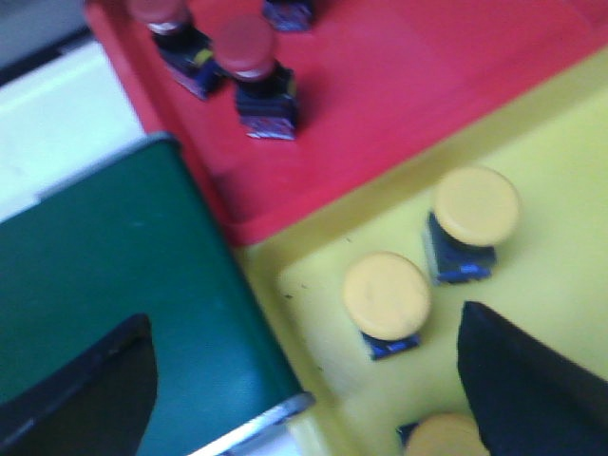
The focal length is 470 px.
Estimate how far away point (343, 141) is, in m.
0.322
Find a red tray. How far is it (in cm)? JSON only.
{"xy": [395, 73], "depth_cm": 33.6}
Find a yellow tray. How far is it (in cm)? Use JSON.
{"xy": [545, 140], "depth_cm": 30.4}
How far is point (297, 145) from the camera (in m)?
0.325
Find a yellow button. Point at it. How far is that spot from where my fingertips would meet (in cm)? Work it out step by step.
Where the fingertips would meet: at (313, 345), depth ≈ 11.7 cm
Yellow button: at (385, 294), depth ≈ 20.3 cm
Forward = object depth − fingertip depth = 20.3 − 11.7 = 8.6 cm
Right of the fingertips ≈ 3.4 cm
Down from the fingertips ≈ 0.1 cm
Distance = √(forward² + right² + down²) = √(8.6² + 3.4² + 0.1²) = 9.2 cm
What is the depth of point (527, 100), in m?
0.288
